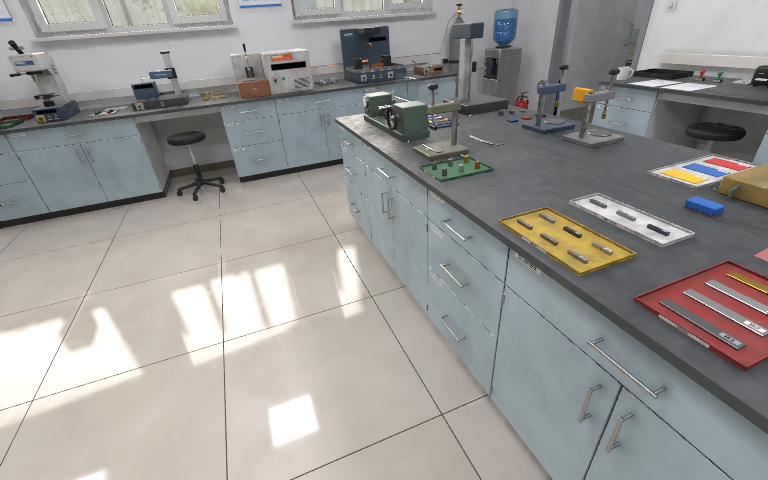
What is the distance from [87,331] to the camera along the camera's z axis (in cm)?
198.6

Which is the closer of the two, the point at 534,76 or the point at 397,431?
the point at 397,431

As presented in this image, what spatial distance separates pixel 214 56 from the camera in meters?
3.730

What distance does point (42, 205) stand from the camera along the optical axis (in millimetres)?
3191

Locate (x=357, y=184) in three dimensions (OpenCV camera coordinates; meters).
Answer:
(-0.176, -0.368, 2.433)

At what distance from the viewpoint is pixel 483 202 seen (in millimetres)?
1217

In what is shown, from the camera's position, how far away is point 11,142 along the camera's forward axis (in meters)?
2.924

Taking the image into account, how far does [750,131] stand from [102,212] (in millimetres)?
5389

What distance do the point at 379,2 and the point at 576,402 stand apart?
6.264 m

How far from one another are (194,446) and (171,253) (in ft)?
5.411

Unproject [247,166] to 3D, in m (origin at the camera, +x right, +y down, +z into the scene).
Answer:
(-1.372, -0.739, 3.683)

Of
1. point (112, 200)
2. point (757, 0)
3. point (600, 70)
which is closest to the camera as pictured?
point (757, 0)

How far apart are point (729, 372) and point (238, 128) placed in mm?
3718

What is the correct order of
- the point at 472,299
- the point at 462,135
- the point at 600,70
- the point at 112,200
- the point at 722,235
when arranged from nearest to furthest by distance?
the point at 722,235
the point at 472,299
the point at 462,135
the point at 112,200
the point at 600,70

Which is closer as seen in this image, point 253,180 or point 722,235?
point 722,235

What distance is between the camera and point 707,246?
36.19 inches

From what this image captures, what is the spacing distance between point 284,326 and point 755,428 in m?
1.748

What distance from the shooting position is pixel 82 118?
3.103m

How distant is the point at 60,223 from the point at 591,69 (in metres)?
5.845

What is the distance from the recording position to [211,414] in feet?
4.929

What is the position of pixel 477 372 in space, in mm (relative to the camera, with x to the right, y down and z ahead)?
(368, 522, 1443)

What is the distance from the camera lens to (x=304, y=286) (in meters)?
2.208
